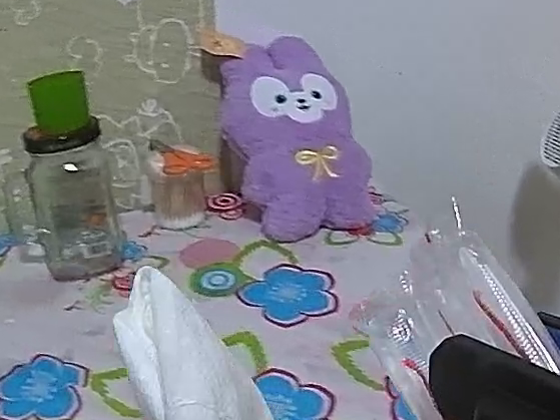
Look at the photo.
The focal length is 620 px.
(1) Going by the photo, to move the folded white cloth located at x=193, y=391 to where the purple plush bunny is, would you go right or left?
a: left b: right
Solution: b
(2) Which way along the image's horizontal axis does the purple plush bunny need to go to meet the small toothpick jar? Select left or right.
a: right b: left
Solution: b
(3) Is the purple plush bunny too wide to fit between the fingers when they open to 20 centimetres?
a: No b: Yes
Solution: a
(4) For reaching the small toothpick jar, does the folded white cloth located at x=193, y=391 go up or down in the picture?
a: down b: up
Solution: b
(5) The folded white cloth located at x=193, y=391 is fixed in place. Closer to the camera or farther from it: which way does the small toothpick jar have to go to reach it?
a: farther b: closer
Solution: b
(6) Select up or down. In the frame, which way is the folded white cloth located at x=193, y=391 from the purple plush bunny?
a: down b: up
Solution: a
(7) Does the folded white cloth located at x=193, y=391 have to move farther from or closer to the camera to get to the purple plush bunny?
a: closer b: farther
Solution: b
